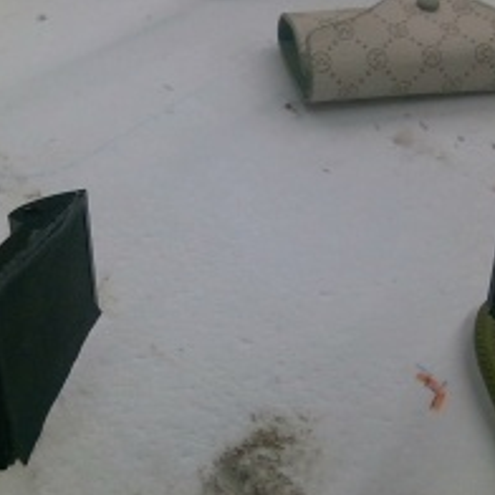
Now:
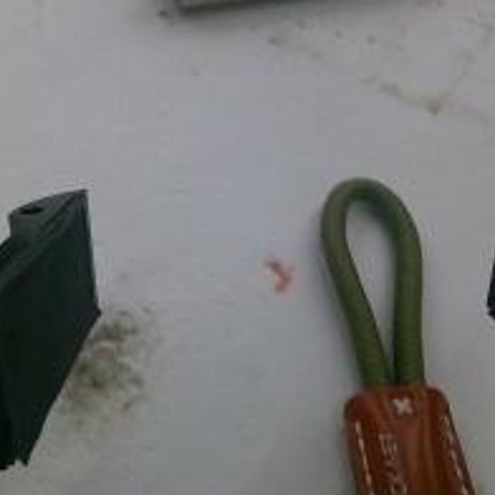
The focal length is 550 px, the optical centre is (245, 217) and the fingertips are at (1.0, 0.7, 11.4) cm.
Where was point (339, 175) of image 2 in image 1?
[480, 286]
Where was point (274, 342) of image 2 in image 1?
[435, 464]
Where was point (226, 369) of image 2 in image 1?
[389, 491]
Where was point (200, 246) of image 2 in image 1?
[349, 351]
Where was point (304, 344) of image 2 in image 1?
[467, 470]
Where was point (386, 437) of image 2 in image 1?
out of view
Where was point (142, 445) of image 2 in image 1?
out of view
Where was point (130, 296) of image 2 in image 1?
[283, 401]
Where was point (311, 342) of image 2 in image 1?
[474, 466]
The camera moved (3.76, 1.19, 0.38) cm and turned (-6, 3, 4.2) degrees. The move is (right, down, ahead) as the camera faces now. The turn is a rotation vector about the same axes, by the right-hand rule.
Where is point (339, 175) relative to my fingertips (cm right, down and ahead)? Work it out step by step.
In image 1: (480, 286)
Lens distortion: small
Corrected for the turn = (480, 286) rotated by (6, -3, -4.2) degrees = (448, 211)
Disparity in x = 448 - 339 = 109 px
Pixels from centre = 448 - 245 = 203 px
Depth = (focal length * move right - pixels from centre * move ahead) / disparity = (550 * 3.76 - 203 * 0.38) / 109 = (2068 - 77.14) / 109 = 1990.86 / 109 = 18.3 cm
Right of the camera = (x - centre x) * depth / focal length = (339 - 245) * 18.3 / 550 = 3.1 cm
Down from the camera = (y - centre y) * depth / focal length = (175 - 217) * 18.3 / 550 = -1.4 cm
From the fingertips = (right, down, depth) - fingertips = (3.1, -1.4, 18.3) - (1.0, 0.7, 11.4) = (2.1, -2.1, 6.9) cm
Would the fingertips close on that exact spot? no
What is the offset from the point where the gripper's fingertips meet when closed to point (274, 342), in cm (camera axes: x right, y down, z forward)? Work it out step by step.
In image 1: (435, 464)
Lens distortion: small
Corrected for the turn = (435, 464) rotated by (6, -3, -4.2) degrees = (411, 382)
Disparity in x = 411 - 274 = 137 px
Pixels from centre = 411 - 245 = 166 px
Depth = (focal length * move right - pixels from centre * move ahead) / disparity = (550 * 3.76 - 166 * 0.38) / 137 = (2068 - 63.08) / 137 = 2004.92 / 137 = 14.6 cm
Right of the camera = (x - centre x) * depth / focal length = (274 - 245) * 14.6 / 550 = 0.8 cm
Down from the camera = (y - centre y) * depth / focal length = (342 - 217) * 14.6 / 550 = 3.3 cm
From the fingertips = (right, down, depth) - fingertips = (0.8, 3.3, 14.6) - (1.0, 0.7, 11.4) = (-0.2, 2.6, 3.2) cm
Would the fingertips close on that exact spot? no
